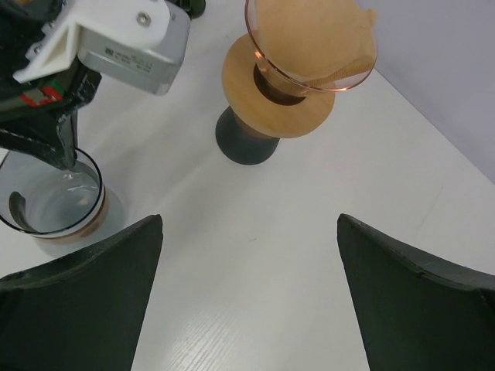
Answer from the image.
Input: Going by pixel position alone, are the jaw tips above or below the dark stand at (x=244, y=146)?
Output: Below.
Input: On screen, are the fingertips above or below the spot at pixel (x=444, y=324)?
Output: Above.
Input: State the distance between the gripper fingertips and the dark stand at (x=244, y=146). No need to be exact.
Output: About 25cm.
